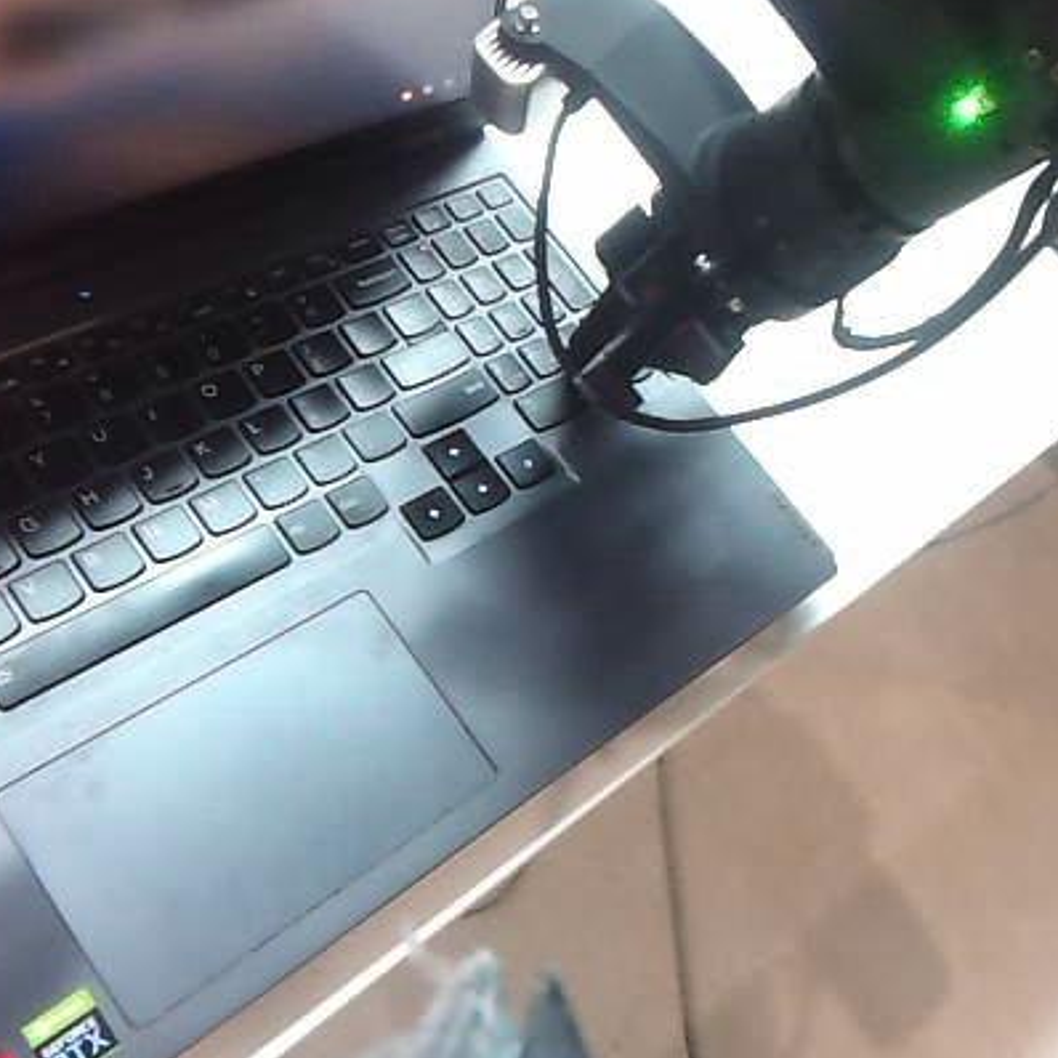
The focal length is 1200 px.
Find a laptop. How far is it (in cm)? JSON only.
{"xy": [206, 554], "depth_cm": 38.1}
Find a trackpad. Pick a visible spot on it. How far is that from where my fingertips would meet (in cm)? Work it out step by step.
Where the fingertips would meet: at (508, 1013), depth ≈ 9.5 cm
Trackpad: at (187, 833), depth ≈ 34.1 cm
Ahead = object depth - fingertip depth = 34.1 - 9.5 = 24.6 cm
Right of the fingertips ≈ -11.4 cm
Down from the fingertips ≈ 4.8 cm
Straight-line distance = √(ahead² + right² + down²) = √(24.6² + (-11.4)² + 4.8²) = 27.5 cm
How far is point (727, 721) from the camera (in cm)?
128.7
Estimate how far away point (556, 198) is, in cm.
52.4
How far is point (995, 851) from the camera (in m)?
1.314
